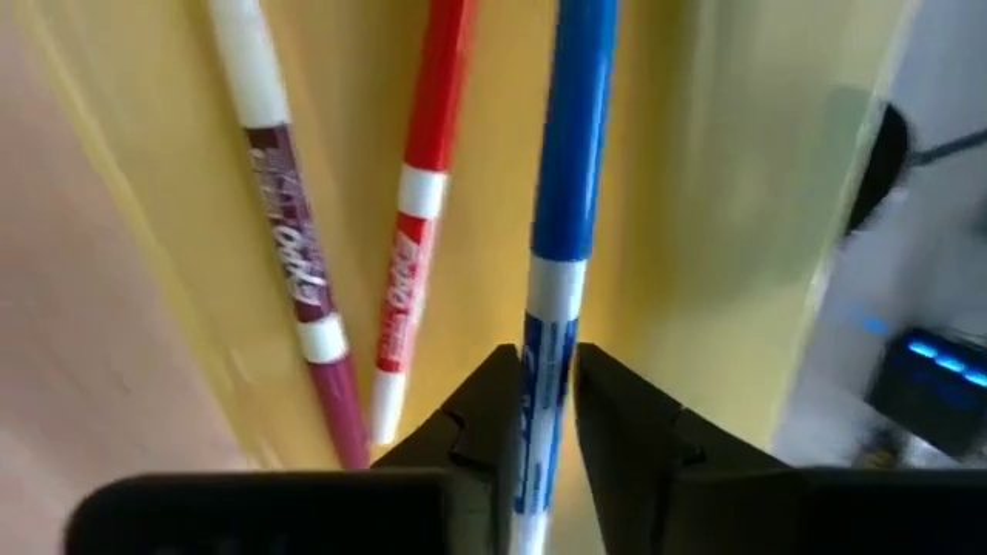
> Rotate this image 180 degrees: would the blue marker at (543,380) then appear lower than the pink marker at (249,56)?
no
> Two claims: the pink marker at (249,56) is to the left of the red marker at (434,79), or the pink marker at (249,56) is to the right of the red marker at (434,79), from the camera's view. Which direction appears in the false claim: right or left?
right
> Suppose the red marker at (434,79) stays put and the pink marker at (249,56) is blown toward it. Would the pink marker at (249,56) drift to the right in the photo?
yes
